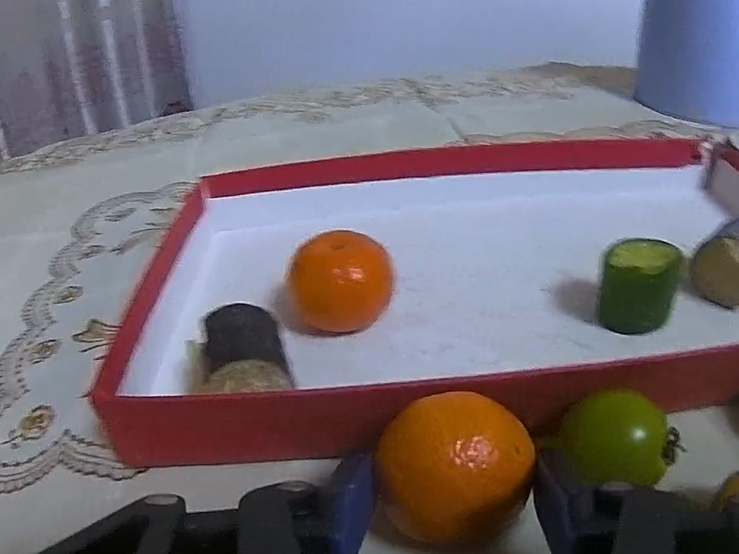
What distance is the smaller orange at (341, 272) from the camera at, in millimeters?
Around 227 millimeters.

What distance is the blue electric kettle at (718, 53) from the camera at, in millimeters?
Around 472 millimeters.

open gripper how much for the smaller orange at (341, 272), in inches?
Close to 1.7 inches.

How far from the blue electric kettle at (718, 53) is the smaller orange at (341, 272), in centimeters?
Around 43.0 centimeters, point to point.

